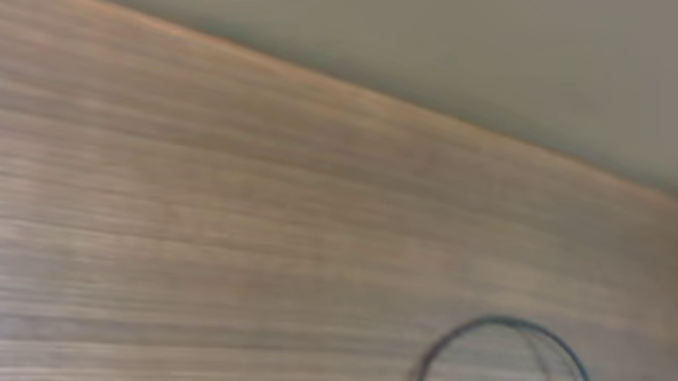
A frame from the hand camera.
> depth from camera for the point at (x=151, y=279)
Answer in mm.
354
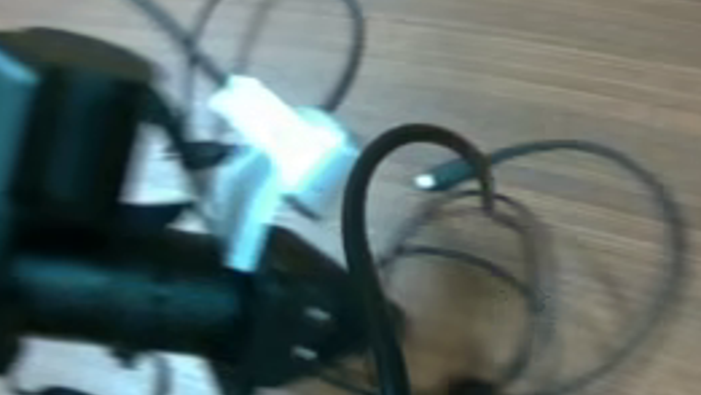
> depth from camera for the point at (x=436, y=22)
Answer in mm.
543
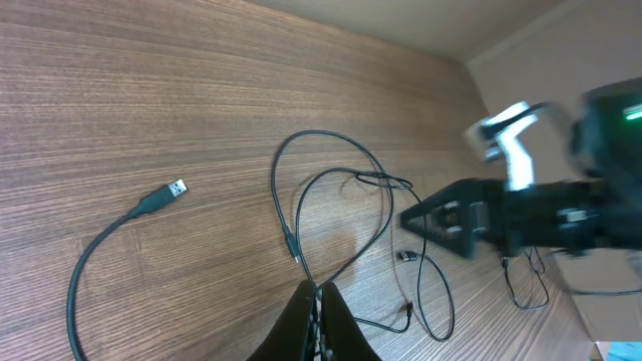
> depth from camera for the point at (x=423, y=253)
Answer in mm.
493
